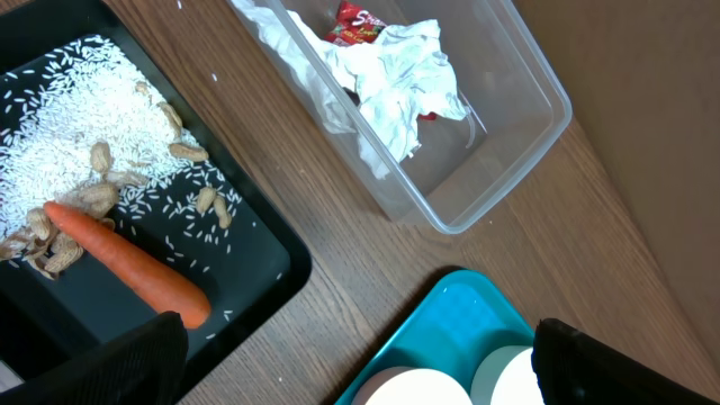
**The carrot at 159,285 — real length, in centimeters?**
Estimated 13.7 cm.

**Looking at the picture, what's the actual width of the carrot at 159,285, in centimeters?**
Roughly 2.4 cm.

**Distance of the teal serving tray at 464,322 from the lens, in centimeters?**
I'd say 38.6 cm.

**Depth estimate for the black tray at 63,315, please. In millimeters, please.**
Maybe 263 mm.

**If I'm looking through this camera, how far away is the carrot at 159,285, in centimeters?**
The camera is 26.3 cm from the carrot at 159,285.

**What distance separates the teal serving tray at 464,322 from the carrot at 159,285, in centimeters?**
About 29.1 cm, straight-line.

